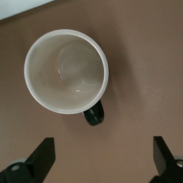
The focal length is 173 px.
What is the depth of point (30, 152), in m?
0.29
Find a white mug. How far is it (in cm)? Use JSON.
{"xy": [66, 71], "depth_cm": 27.7}
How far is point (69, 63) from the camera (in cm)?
27.5
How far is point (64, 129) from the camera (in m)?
0.29
